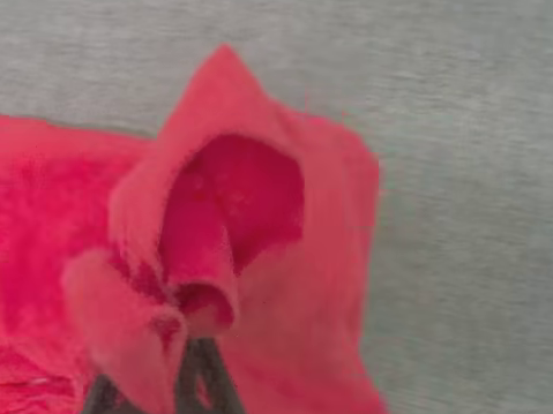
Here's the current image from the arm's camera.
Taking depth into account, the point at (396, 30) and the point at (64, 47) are 0.106 m apart.
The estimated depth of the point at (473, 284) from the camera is 0.180 m.
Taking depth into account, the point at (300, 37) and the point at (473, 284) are 0.090 m apart.
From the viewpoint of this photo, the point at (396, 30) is 0.187 m away.
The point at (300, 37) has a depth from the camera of 0.186 m.
